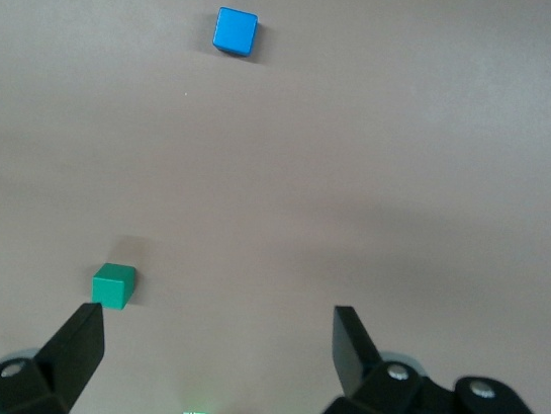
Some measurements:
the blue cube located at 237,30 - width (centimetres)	5
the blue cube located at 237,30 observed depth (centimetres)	51
